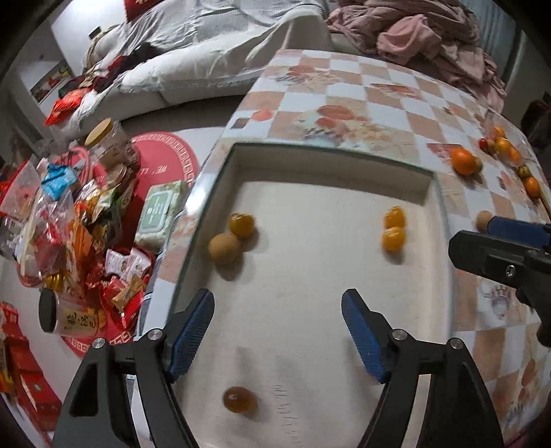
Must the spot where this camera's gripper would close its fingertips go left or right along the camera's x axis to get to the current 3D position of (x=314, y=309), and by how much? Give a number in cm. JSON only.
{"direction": "right", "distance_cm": 2.9}

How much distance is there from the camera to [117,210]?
1.198 feet

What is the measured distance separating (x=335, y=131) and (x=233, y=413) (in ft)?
1.040

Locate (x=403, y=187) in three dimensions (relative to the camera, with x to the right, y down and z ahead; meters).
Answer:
(0.133, -0.051, 0.193)

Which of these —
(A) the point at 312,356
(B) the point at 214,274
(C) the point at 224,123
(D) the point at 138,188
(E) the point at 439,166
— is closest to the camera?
(A) the point at 312,356

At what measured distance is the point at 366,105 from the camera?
0.263 m

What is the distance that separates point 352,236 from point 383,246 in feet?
0.095

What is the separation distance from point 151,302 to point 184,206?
0.109 metres

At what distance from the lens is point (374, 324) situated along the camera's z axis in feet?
0.262

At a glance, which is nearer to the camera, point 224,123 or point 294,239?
point 294,239

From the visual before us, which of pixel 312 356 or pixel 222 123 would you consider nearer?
pixel 312 356

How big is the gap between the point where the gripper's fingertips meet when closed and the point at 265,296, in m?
0.037

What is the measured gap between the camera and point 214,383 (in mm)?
136

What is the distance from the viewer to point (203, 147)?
3.399 feet

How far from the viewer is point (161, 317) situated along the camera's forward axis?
168 mm

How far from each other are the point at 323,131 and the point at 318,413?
0.972 feet

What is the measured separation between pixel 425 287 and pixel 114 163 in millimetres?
732

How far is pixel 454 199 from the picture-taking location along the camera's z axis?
0.187 m

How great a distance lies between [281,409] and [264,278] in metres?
0.111

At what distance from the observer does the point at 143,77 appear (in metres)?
0.838

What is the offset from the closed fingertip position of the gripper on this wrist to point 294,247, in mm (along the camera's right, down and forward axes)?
(14, -24, 49)

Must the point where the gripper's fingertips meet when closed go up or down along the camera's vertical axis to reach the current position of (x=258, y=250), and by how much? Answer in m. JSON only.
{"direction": "up", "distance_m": 0.022}

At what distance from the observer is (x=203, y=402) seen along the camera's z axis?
5.05 inches

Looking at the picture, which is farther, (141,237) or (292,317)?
(141,237)

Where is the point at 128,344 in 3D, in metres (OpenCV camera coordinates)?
(-0.064, 0.046, 0.065)

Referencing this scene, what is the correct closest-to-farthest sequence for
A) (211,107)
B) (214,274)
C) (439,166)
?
1. (214,274)
2. (439,166)
3. (211,107)

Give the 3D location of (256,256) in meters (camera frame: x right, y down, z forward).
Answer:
(-0.018, 0.018, 0.179)
